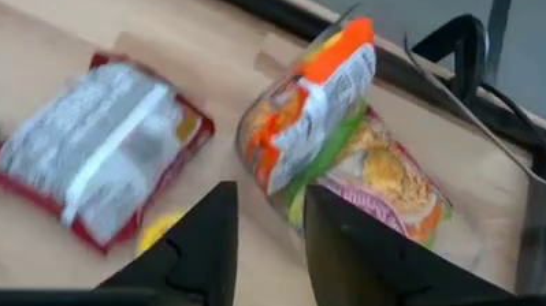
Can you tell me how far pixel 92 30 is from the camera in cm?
36.3

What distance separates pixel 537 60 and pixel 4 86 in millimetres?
1862

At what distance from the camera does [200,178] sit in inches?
14.32

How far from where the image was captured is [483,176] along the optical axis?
17.82 inches

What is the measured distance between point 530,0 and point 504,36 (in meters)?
0.242

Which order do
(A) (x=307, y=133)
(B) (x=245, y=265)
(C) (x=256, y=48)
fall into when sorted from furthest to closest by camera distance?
(C) (x=256, y=48) → (B) (x=245, y=265) → (A) (x=307, y=133)

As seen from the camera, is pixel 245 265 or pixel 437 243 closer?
pixel 245 265

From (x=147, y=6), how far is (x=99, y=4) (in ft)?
0.136

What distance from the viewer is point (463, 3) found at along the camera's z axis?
5.516ft

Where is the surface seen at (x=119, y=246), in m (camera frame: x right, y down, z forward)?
(-0.117, 0.071, 0.332)

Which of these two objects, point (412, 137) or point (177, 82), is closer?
point (177, 82)

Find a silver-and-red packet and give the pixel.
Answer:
(97,146)

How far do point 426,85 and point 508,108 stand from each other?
0.094 meters

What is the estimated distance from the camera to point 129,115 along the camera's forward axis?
30.8 cm

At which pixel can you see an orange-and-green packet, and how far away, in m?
[314,124], 0.280 m

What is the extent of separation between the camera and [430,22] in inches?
63.23

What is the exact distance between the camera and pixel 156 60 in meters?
0.375

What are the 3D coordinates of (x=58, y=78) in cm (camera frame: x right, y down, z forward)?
(-17.6, -6.1, 34.5)

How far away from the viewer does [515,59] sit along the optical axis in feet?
5.561
